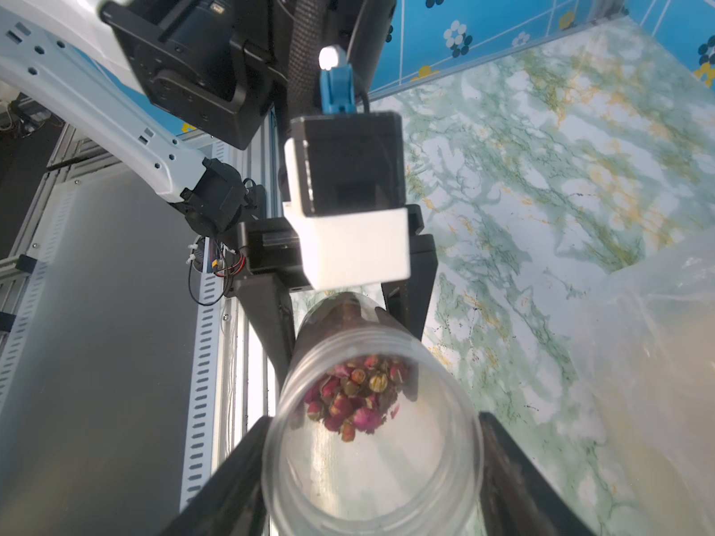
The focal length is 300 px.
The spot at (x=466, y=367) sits 36.6 cm from the camera.
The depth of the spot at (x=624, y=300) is 17.5 cm.
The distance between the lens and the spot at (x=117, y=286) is 52.7 cm.
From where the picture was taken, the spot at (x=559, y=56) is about 54.0 cm away.
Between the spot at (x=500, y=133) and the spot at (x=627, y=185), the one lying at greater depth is the spot at (x=500, y=133).
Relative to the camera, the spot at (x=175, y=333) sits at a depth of 46.6 cm.
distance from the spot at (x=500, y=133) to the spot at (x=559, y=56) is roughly 20.9 cm
